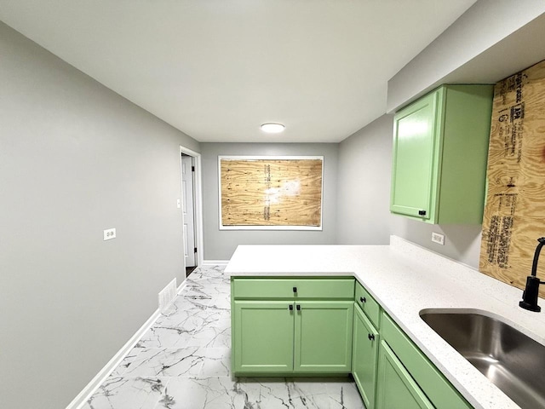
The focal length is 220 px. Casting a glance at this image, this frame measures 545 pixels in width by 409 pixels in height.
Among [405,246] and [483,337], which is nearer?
[483,337]

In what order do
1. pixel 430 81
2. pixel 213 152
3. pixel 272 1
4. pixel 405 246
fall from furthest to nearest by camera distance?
pixel 213 152 → pixel 405 246 → pixel 430 81 → pixel 272 1

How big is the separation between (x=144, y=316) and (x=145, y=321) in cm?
6

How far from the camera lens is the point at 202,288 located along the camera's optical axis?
133 inches

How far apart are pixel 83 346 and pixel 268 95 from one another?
242cm

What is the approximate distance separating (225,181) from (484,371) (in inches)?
153

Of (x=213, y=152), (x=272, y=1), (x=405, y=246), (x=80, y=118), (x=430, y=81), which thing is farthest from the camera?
(x=213, y=152)

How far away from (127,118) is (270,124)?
1.54m

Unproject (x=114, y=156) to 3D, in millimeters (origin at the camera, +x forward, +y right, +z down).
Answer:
(1880, -1362, -415)

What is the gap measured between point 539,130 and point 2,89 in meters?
2.66

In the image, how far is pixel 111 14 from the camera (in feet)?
3.45

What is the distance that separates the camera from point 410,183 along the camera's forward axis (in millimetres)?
1517

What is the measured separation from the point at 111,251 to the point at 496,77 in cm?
287

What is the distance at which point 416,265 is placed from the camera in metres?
1.76

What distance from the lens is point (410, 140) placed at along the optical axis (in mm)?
1517

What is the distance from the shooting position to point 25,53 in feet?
3.92

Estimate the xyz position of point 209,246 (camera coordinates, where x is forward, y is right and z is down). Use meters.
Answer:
(4.27, -1.22, 0.82)

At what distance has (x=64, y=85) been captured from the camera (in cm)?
143

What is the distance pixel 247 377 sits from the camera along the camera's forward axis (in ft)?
5.83

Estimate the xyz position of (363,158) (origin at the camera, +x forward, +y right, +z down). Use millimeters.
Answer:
(3084, 1283, -645)

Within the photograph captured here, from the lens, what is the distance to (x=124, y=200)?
2.01 metres
